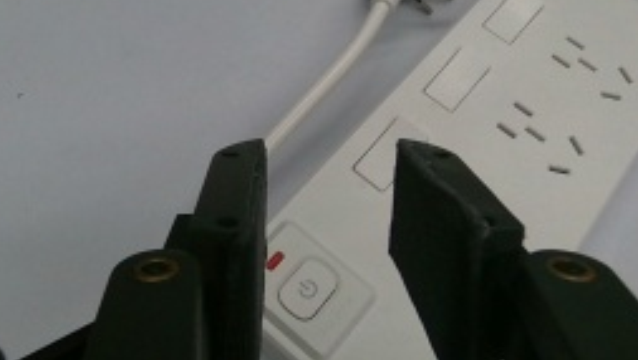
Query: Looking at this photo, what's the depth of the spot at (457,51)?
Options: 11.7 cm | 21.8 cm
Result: 21.8 cm
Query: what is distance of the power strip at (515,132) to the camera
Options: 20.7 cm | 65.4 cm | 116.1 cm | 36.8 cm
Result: 20.7 cm
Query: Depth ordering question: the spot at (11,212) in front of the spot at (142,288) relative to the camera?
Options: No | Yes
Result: No
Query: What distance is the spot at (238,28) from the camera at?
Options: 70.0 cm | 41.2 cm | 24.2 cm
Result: 24.2 cm
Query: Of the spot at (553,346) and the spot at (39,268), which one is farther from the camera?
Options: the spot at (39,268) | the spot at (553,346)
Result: the spot at (39,268)
